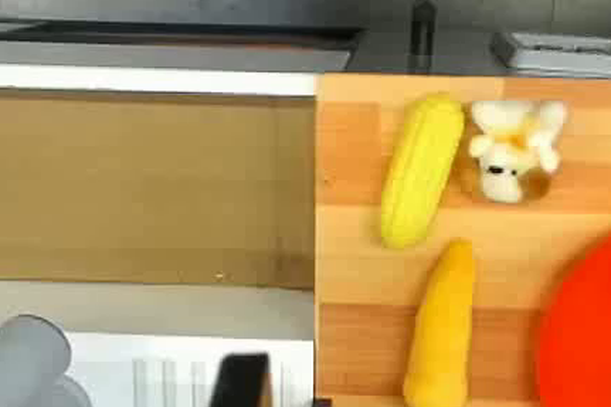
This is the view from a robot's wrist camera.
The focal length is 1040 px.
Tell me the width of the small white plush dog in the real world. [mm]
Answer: 48 millimeters
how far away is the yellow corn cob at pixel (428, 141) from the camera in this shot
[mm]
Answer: 554 millimeters
